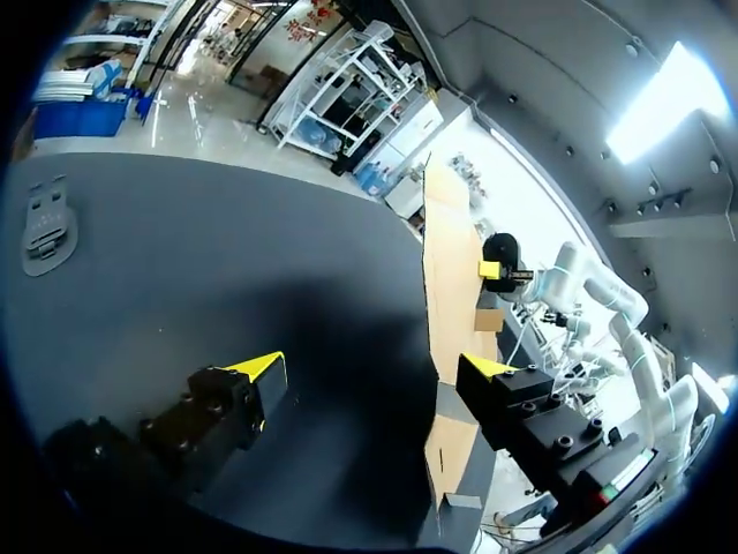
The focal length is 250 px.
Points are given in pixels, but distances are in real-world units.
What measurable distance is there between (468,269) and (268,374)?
11.02 inches

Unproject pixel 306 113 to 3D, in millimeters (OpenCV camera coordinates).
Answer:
(-772, -1862, 2391)

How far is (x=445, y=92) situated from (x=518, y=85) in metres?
1.654

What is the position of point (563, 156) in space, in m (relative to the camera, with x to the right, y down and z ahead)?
(3.588, -2.133, 3.115)

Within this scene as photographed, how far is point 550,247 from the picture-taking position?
3868mm

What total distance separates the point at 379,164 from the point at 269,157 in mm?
2272

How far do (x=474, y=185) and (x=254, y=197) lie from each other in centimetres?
504.2

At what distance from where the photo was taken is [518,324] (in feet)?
4.509

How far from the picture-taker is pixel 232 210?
0.285m

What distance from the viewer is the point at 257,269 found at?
0.850 ft

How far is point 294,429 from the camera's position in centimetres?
16.6

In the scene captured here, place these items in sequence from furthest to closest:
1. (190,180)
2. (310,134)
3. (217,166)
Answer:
1. (310,134)
2. (217,166)
3. (190,180)

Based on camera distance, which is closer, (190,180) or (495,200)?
(190,180)

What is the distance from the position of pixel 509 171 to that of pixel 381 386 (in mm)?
5263

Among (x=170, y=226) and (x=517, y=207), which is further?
(x=517, y=207)

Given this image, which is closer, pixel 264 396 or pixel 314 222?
pixel 264 396

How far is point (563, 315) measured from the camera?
1.137m

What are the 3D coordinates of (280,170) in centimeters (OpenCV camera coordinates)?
(-93.0, -103.3, 224.2)

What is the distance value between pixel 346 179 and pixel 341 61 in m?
1.803

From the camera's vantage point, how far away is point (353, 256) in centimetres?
43.6

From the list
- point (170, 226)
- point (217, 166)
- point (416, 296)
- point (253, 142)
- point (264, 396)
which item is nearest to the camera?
point (264, 396)

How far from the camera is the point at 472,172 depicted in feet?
14.774

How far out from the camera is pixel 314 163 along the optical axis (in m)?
3.048
